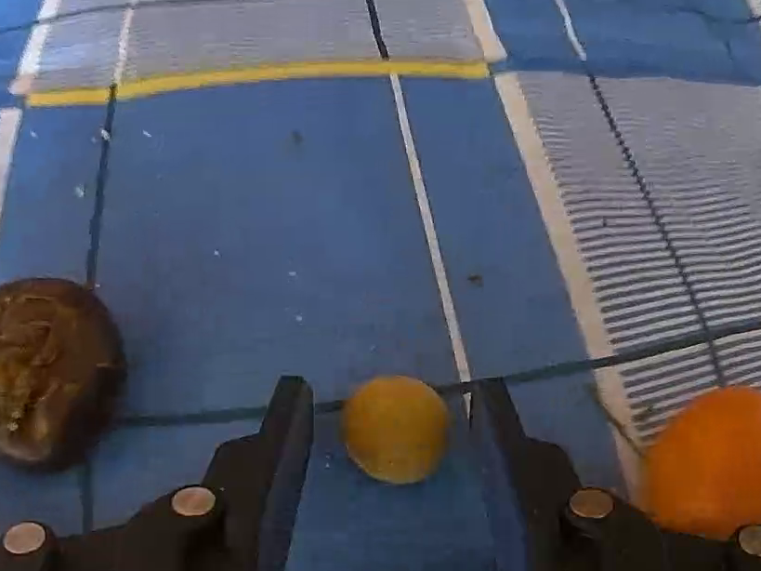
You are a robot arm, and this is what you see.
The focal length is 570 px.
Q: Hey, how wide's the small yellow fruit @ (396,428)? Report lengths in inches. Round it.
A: around 1in
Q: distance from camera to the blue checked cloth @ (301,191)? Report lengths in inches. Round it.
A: around 6in
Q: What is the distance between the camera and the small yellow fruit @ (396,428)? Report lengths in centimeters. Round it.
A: around 11cm
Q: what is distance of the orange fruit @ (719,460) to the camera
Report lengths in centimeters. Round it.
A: around 10cm
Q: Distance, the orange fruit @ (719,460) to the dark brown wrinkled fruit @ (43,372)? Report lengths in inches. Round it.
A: around 6in
